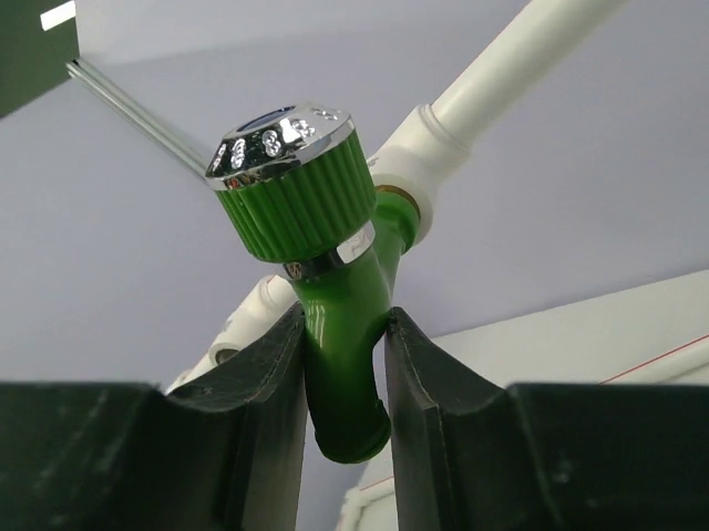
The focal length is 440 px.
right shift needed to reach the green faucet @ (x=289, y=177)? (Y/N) N
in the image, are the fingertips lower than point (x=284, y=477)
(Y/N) N
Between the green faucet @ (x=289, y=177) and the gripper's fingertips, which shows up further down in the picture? the gripper's fingertips
